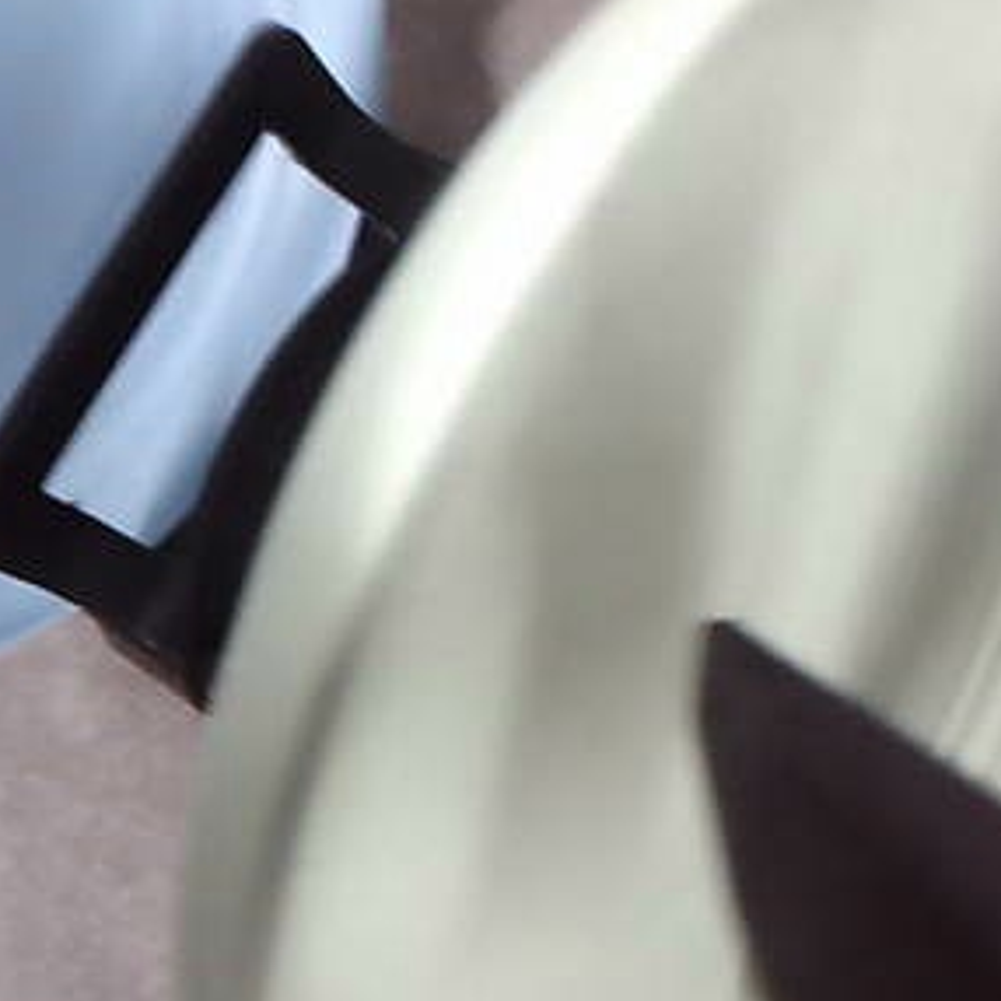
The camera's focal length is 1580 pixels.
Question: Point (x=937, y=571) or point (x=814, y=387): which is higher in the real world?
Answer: Point (x=814, y=387) is higher.

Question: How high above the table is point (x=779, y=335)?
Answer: It's 4.9 in up.

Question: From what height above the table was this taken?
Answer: It's 11.7 in up.

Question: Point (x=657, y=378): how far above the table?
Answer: It's 5.7 in up.

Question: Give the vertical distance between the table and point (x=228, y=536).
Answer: Its height is 0.8 in.

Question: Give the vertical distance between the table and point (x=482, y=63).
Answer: Its height is 0.0 in.

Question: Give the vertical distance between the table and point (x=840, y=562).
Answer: It's 3.3 in up.

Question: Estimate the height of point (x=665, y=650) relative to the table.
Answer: Its height is 4.6 in.

